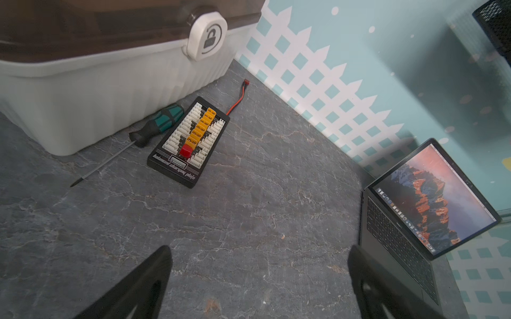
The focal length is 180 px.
<question>How far away is the green-handled screwdriver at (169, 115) from the hand's fingertips? [m] Roughly is fine. Just the number.</question>
<answer>0.23</answer>
<question>How much more forward travel do the fingers need to be level with the connector board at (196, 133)? [m] Roughly is fine. Just the number.</question>
<answer>0.19</answer>
